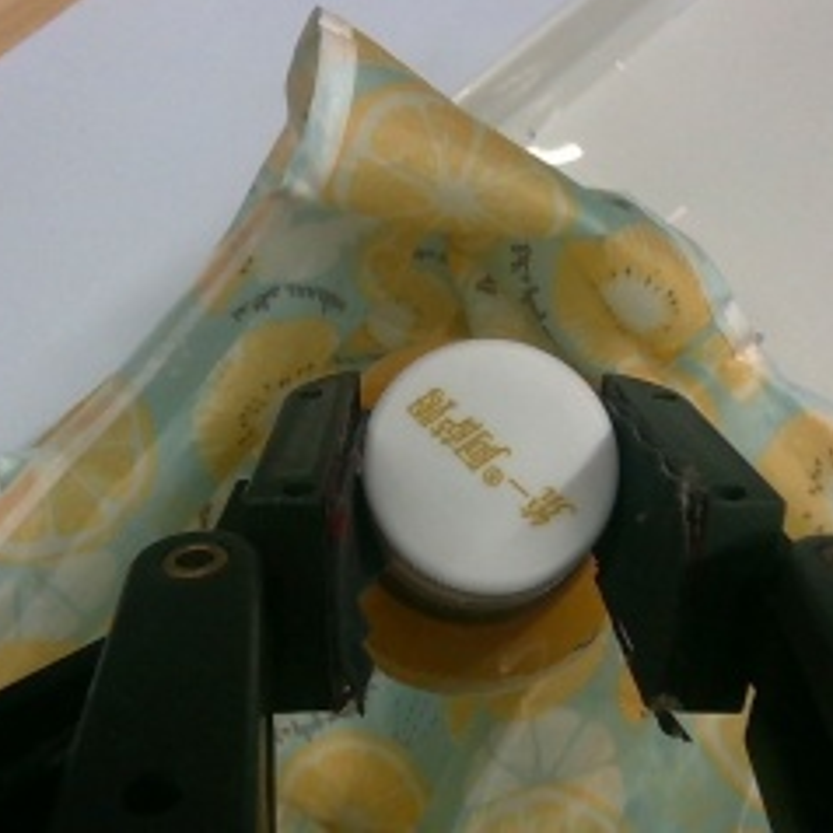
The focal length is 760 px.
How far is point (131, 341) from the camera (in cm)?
28.9
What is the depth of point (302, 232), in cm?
16.5
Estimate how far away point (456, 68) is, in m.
0.313
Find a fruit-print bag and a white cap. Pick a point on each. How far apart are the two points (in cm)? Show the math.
Fruit-print bag: pixel (526, 715), depth ≈ 19.0 cm
White cap: pixel (488, 442), depth ≈ 9.6 cm
Difference across the image ≈ 7.5 cm
Depth difference = 19.0 - 9.6 = 9.4 cm
Distance = √(difference across the image² + depth difference²) = √(7.5² + 9.4²) = 12.0 cm
